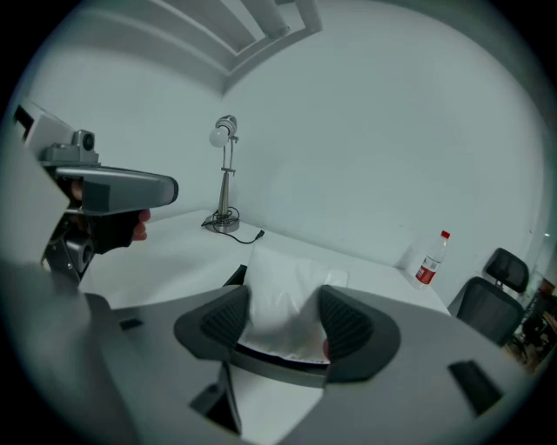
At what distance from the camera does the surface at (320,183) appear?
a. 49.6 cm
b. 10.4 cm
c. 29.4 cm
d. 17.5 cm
a.
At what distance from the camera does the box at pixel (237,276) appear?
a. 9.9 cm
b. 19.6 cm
b.
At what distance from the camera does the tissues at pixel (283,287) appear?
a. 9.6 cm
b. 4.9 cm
a.
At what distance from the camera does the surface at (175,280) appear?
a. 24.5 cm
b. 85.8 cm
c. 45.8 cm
a.
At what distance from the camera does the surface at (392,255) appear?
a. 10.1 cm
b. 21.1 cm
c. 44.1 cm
c.
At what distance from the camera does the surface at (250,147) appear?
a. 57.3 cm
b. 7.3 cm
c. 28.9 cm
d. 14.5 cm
a.
